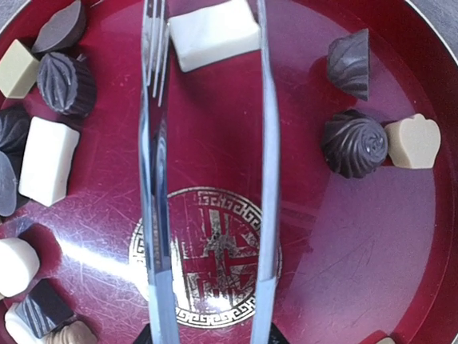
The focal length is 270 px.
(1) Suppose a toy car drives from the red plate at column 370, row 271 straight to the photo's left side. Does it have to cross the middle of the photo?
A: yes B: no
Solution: A
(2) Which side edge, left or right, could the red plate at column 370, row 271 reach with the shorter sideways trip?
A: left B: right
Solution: B
